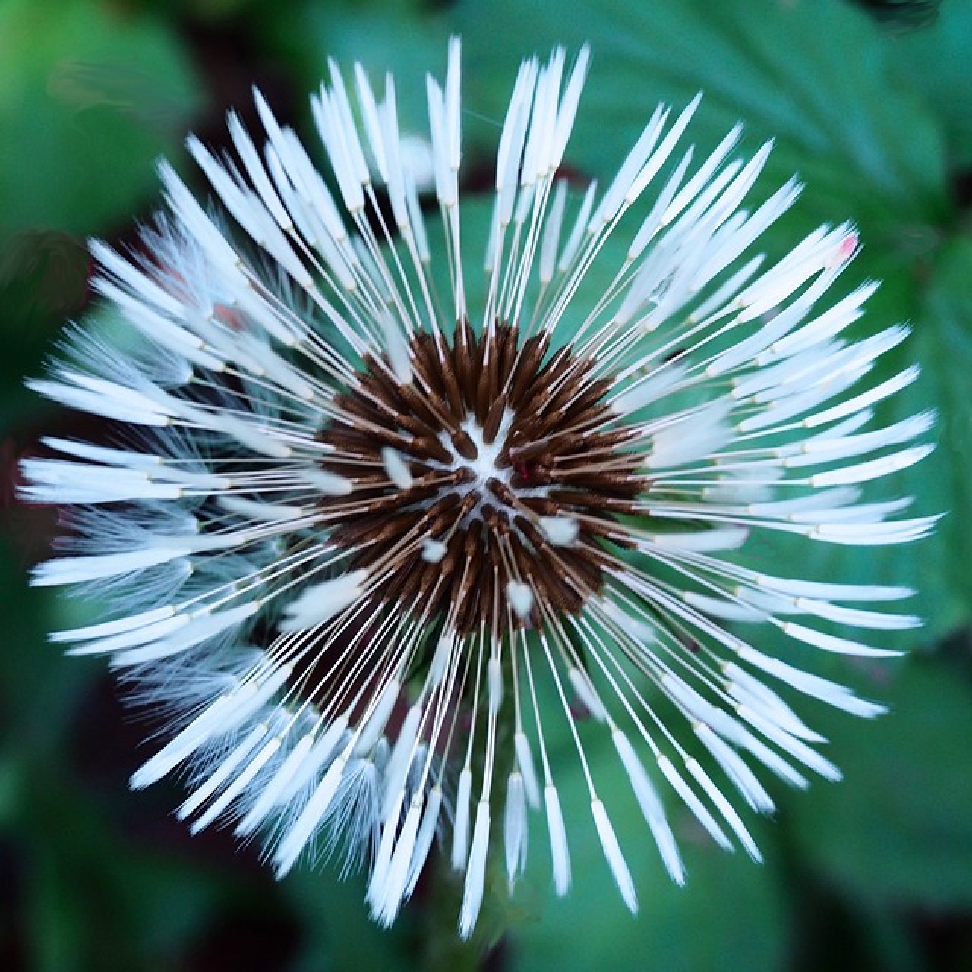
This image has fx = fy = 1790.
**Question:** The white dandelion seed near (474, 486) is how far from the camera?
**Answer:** It's roughly 7.0 cm from the lens.

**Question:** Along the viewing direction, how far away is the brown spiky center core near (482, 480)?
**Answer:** 7.1 cm, roughly.

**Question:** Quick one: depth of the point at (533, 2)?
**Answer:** The depth is 8.2 cm.

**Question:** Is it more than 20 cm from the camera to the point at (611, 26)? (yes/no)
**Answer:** no

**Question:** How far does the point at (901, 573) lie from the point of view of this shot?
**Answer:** It's 7.7 cm away.

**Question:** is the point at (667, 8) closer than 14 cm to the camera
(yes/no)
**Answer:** yes

